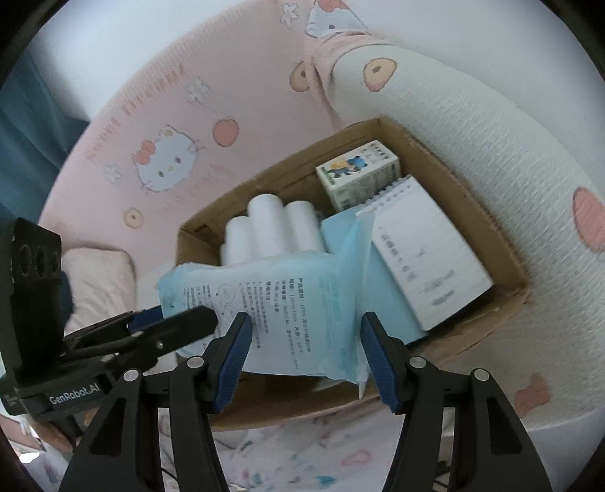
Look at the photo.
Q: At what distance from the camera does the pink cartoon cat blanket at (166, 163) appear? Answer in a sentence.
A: Seen from the camera, the pink cartoon cat blanket at (166, 163) lies at a depth of 45.4 cm.
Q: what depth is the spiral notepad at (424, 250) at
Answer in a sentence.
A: The spiral notepad at (424, 250) has a depth from the camera of 15.1 cm.
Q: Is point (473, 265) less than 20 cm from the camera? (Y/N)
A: Y
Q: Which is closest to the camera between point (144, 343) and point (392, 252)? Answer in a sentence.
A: Comparing how far point (144, 343) and point (392, 252) are from the camera, the nearer is point (144, 343).
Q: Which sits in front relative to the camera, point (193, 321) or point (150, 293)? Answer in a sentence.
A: Measured from the camera, the closer of point (193, 321) and point (150, 293) is point (193, 321).
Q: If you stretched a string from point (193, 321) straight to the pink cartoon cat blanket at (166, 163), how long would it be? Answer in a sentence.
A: The direct distance between point (193, 321) and the pink cartoon cat blanket at (166, 163) works out to 50.1 cm.
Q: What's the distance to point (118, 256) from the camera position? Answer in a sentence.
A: From the lens, point (118, 256) is about 54.6 cm away.
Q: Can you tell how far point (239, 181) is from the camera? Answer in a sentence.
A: By my estimate, point (239, 181) is 52.4 cm from the camera.
